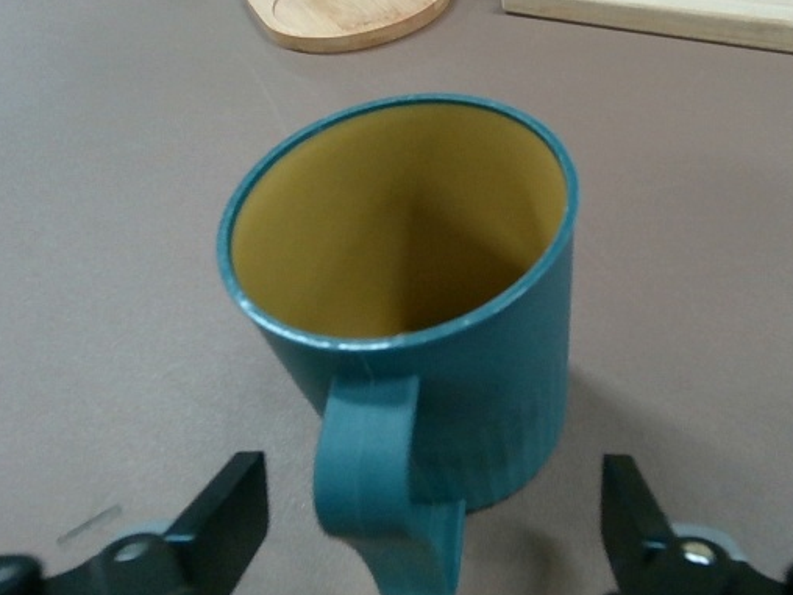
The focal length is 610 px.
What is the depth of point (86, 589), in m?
0.10
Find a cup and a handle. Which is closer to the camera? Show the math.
Cup: pixel (395, 241), depth ≈ 18.6 cm
Handle: pixel (409, 544), depth ≈ 12.1 cm
Depths: 12.1 < 18.6
Closer: handle
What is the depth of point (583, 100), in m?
0.33
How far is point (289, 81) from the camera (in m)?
0.38
